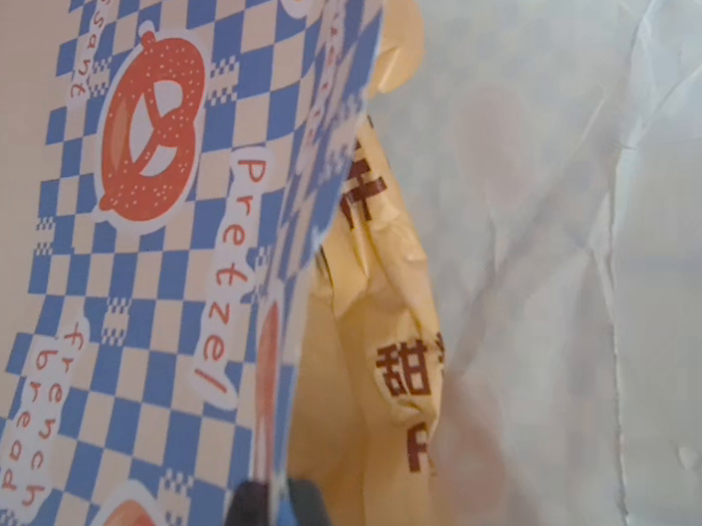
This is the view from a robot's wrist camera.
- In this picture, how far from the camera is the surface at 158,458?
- Roughly 0.141 m from the viewpoint.
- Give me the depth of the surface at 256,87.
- Close to 0.134 m.
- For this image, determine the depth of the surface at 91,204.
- Approximately 0.176 m.
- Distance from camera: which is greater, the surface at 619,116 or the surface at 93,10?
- The more distant is the surface at 619,116.
